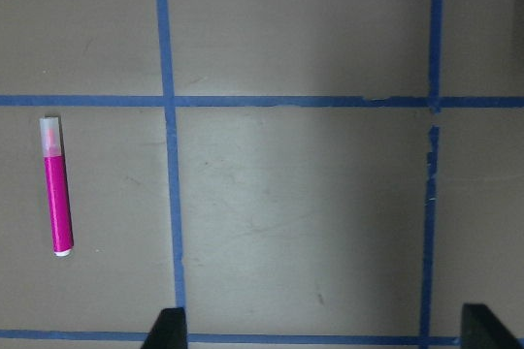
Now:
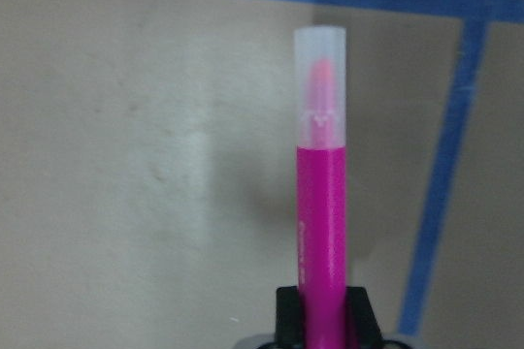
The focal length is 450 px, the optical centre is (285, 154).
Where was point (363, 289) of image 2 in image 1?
on the gripper
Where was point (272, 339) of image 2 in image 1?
on the gripper
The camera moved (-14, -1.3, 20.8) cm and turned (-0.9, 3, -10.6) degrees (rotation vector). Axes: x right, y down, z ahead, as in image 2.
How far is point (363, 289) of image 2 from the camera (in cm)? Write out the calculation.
In image 1: it moves with the camera, so can't triangulate
Depth ≈ 15.4 cm
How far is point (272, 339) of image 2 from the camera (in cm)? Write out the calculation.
In image 1: it moves with the camera, so can't triangulate
Depth ≈ 12.3 cm
